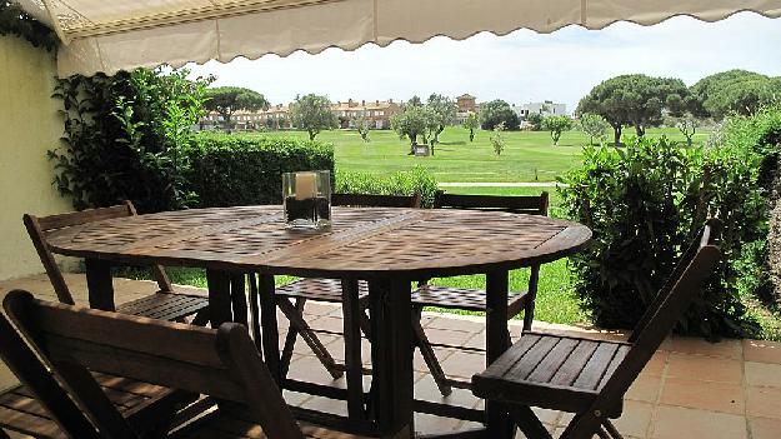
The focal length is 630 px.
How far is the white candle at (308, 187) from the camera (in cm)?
245.7
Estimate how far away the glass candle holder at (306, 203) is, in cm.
249.6
